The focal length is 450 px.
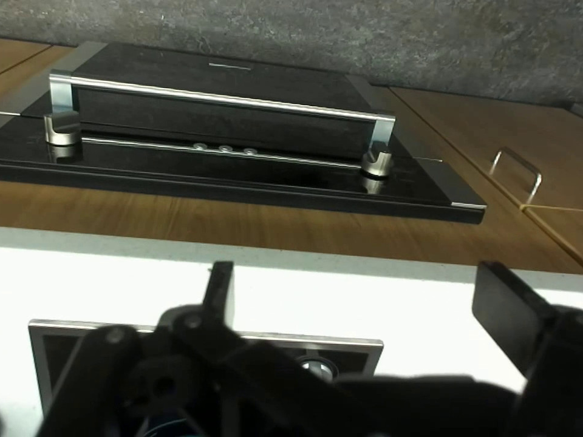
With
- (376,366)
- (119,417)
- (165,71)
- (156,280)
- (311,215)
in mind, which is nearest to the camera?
(119,417)

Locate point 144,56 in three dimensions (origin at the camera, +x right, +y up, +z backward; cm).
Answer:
(-27.8, 30.6, -82.7)

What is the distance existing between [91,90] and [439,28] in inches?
35.18

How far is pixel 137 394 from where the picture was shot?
109mm

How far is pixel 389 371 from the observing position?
0.43m

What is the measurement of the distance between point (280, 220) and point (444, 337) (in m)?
0.19

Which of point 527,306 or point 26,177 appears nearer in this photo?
point 527,306

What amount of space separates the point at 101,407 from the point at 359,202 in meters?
0.44

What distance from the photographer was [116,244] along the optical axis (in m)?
0.35

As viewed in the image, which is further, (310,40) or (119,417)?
(310,40)

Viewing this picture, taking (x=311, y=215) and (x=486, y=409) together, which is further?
(x=311, y=215)

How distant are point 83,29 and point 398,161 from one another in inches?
34.41

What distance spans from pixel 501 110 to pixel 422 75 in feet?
0.81

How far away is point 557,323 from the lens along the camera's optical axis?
12.1 cm

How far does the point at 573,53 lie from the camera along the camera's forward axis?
119.3 centimetres

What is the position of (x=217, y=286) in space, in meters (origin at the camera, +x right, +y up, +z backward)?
(-0.023, -0.021, -0.135)

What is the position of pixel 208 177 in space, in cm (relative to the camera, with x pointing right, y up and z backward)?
(-9.4, 4.6, -49.6)

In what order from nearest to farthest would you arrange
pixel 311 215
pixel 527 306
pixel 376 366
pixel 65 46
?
pixel 527 306, pixel 376 366, pixel 311 215, pixel 65 46

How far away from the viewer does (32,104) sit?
0.58 m

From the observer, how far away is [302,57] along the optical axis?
3.736 feet

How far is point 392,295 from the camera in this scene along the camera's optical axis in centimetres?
38.2

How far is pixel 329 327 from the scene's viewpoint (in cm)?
39.6

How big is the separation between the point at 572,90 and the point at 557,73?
0.07 metres
